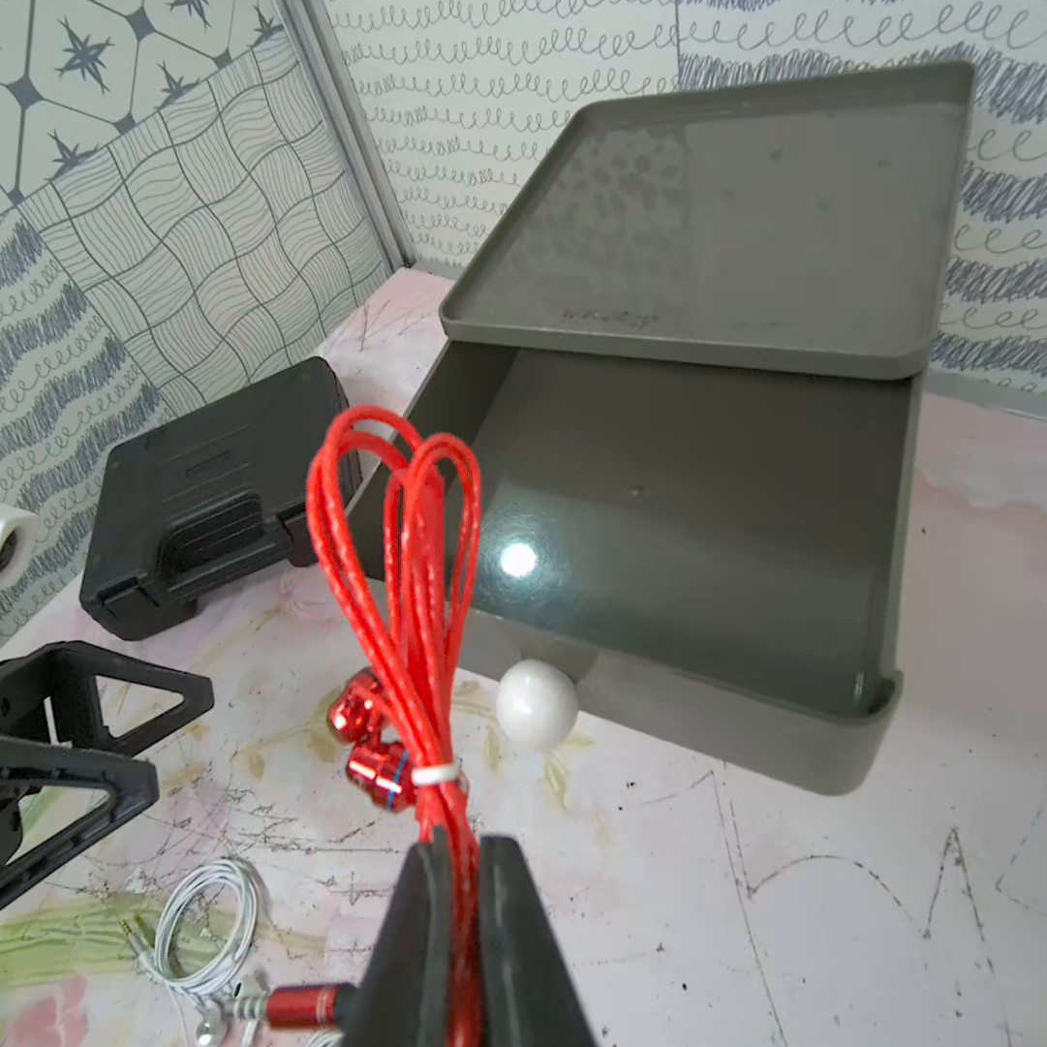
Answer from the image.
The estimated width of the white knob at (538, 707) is 2.8 cm.
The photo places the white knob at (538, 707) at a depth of 21.8 cm.
